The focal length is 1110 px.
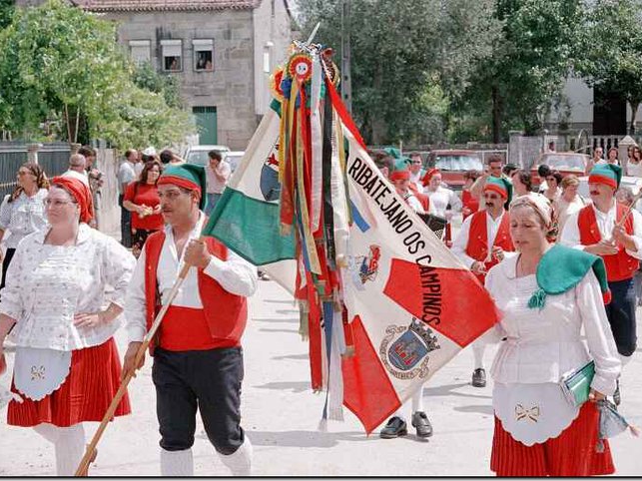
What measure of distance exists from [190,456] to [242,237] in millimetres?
1090

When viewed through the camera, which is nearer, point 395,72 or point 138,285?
point 138,285

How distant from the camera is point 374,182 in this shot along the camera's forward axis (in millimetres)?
5523

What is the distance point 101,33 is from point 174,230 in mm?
18552

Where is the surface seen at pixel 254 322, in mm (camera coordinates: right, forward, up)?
(-762, 12619, -939)

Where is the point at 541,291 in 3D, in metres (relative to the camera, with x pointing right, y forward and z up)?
(0.96, 4.79, -0.22)

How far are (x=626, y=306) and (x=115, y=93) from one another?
16698mm

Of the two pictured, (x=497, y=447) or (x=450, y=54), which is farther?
(x=450, y=54)

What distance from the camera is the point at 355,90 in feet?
133

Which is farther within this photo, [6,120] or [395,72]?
[395,72]

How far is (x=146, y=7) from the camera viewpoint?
48.5 metres

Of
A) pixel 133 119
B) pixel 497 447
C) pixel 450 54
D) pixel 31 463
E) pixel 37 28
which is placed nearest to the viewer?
pixel 497 447

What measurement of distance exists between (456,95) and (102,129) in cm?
2039

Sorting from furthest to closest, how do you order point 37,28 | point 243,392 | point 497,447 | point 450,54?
point 450,54
point 37,28
point 243,392
point 497,447

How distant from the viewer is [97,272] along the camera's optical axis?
587 centimetres

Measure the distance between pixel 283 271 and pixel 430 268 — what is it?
75 centimetres

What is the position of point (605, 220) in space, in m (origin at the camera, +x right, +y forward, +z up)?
(2.13, 8.29, 0.15)

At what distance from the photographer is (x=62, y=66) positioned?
2186 centimetres

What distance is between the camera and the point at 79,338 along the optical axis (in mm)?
5753

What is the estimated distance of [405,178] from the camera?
28.9ft

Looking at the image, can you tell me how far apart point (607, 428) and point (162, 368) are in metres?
2.08

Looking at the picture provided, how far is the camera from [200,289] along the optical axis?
17.2ft

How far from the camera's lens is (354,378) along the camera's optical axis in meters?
5.49
